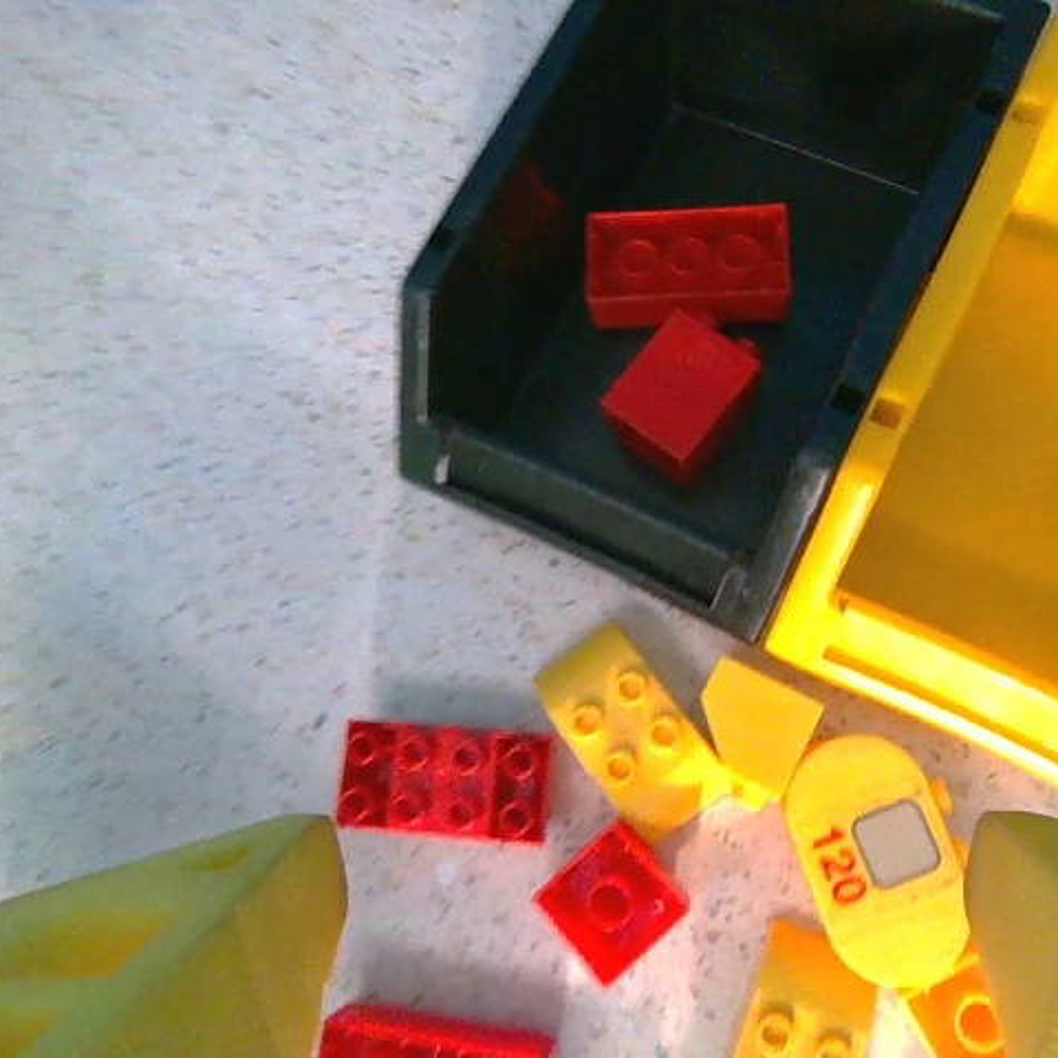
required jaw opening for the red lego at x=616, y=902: 33 mm
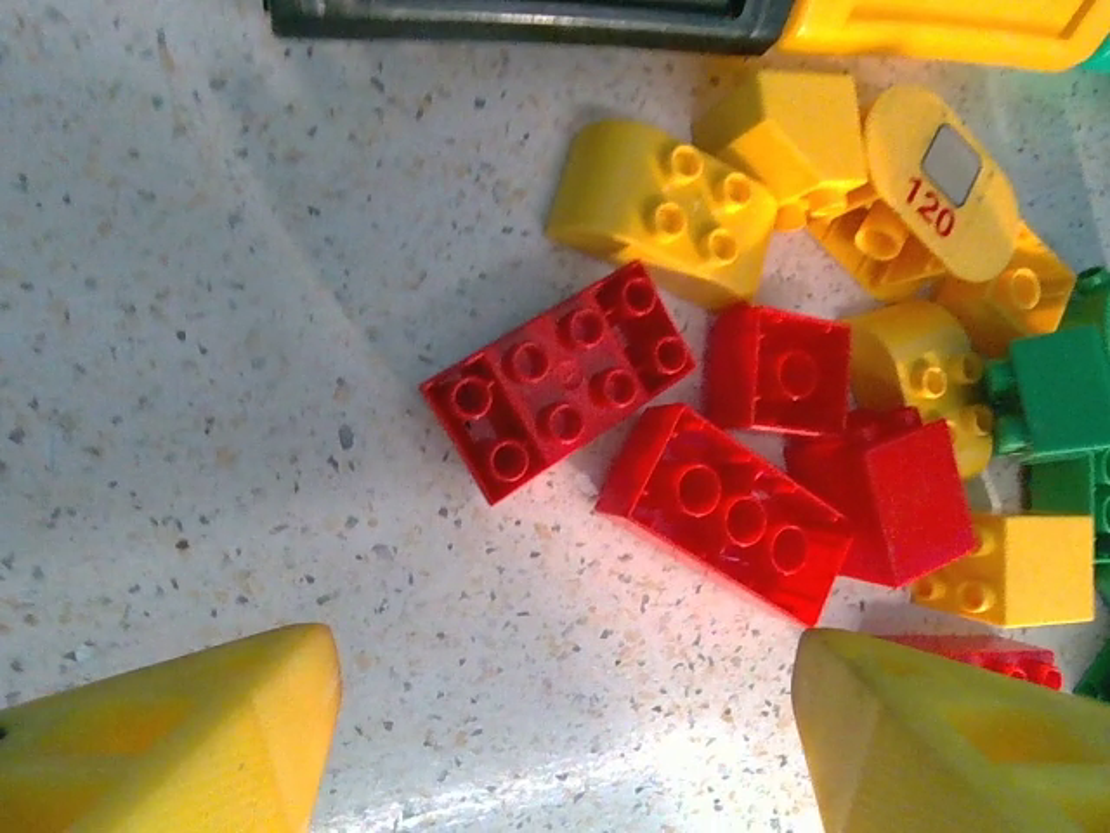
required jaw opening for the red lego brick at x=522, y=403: 31 mm
